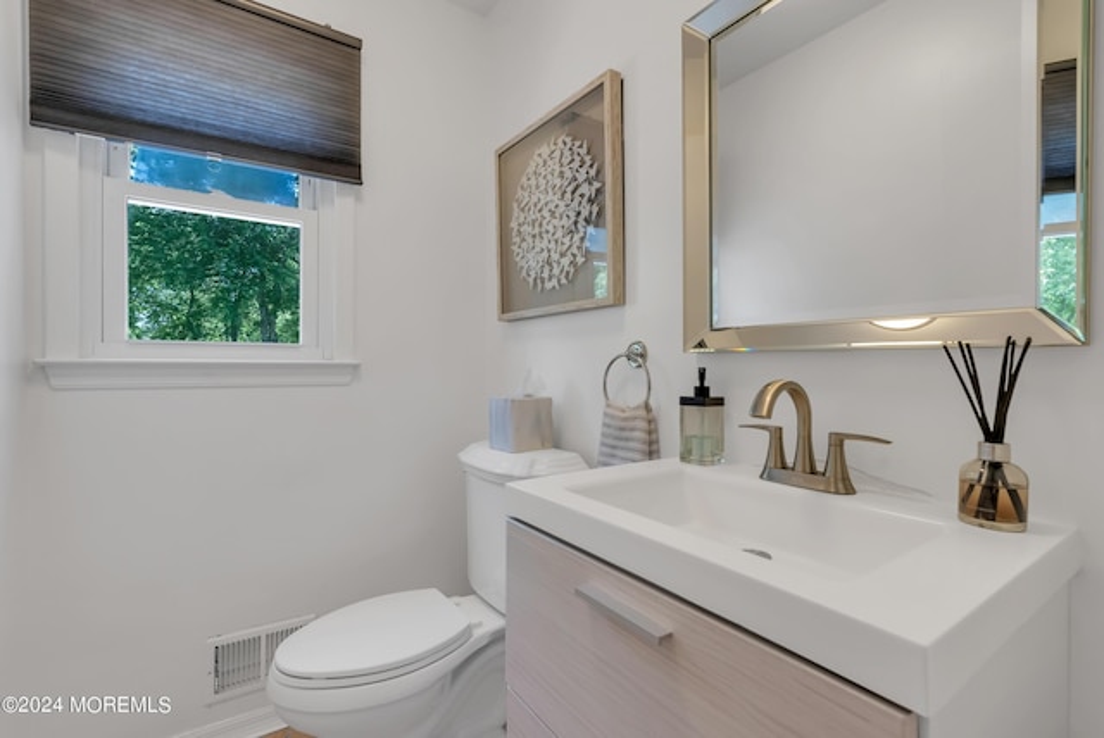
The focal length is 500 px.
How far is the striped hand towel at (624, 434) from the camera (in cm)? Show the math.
Edge pixels: (612, 402), (612, 465)
Real span ≈ 15.1 cm
Apparent span = 465 - 402 = 63 px
Depth = focal length · real span / apparent span = 500 · 15.1 / 63 = 119.8 cm
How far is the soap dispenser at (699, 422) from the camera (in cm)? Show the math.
Edge pixels: (702, 367), (702, 465)
Real span ≈ 19.8 cm
Apparent span = 465 - 367 = 98 px
Depth = focal length · real span / apparent span = 500 · 19.8 / 98 = 101.0 cm
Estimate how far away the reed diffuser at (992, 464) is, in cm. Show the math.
Edge pixels: (1008, 336), (1003, 530)
Real span ≈ 24.1 cm
Apparent span = √((1008 - 1003)² + (530 - 336)²) = 194 px
Depth = focal length · real span / apparent span = 500 · 24.1 / 194 = 62.1 cm
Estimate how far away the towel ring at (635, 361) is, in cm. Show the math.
Edge pixels: (644, 343), (644, 401)
Real span ≈ 14.6 cm
Apparent span = 401 - 343 = 58 px
Depth = focal length · real span / apparent span = 500 · 14.6 / 58 = 125.9 cm
